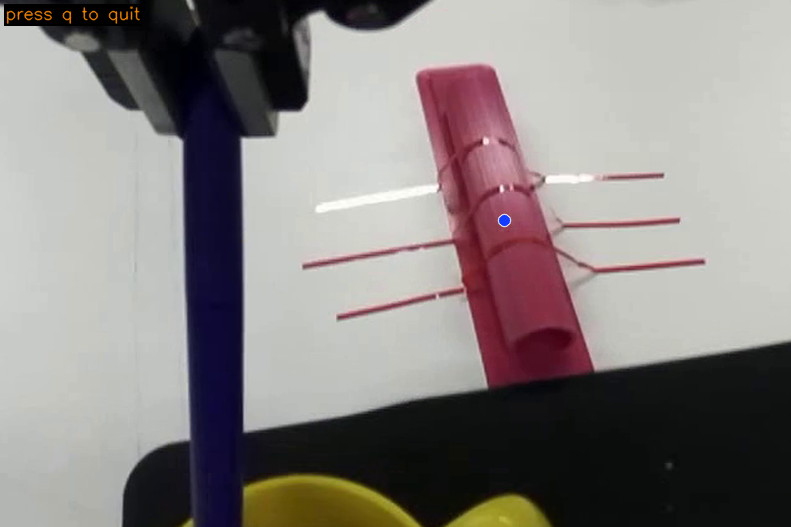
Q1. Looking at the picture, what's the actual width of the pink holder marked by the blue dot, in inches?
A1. 1.7

